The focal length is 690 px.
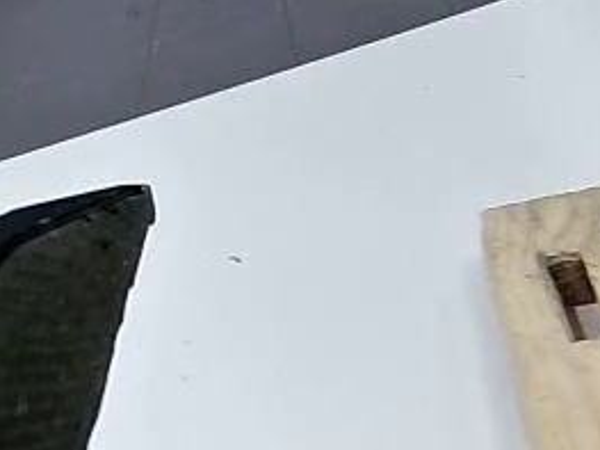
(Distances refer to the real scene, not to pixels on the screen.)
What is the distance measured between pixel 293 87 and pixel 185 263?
0.138m

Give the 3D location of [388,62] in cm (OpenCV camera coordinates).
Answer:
(5.3, -9.8, 40.6)

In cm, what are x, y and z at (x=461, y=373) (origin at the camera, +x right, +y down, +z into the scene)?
(5.8, 5.3, 24.5)

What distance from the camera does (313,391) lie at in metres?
0.263

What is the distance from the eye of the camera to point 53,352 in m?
0.078

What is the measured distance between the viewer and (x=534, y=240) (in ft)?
0.798

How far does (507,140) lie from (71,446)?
279 mm

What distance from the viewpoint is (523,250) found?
243 mm

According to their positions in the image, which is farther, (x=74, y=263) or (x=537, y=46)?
(x=537, y=46)

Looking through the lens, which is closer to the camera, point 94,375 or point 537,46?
point 94,375

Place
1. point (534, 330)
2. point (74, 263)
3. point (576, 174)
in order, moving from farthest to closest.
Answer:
point (576, 174) > point (534, 330) > point (74, 263)

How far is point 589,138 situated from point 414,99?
0.102m

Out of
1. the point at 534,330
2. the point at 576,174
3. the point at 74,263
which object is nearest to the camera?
the point at 74,263

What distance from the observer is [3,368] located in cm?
7.0

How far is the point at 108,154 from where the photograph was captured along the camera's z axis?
434 millimetres

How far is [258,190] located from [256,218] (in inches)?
0.80

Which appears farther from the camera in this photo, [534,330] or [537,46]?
[537,46]

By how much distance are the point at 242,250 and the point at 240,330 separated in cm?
4.7

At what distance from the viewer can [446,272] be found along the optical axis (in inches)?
11.00

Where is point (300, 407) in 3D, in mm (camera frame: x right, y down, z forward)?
(1, 66, 260)

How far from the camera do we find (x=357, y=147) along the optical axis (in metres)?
0.358

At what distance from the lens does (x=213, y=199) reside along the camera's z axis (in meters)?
0.368

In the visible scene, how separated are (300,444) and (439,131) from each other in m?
0.172
